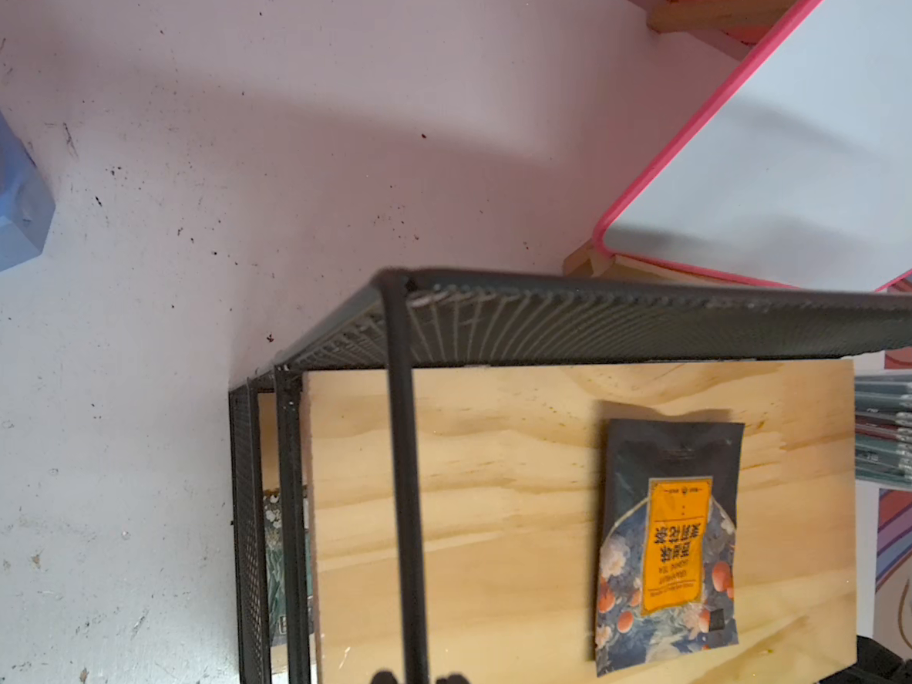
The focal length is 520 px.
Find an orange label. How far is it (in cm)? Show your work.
Location: (668, 546)
Opposite edges: (669, 606), (681, 479)
Size in the image = √((681 − 669)² + (606 − 479)²) = 128 px
Actual size ≈ 4.9 cm
Distance from the camera = focal length × actual size ÷ size in the image = 520 × 4.9 ÷ 128 = 19.9 cm
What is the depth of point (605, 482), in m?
0.20
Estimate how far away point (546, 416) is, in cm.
18.8
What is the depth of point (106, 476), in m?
0.27
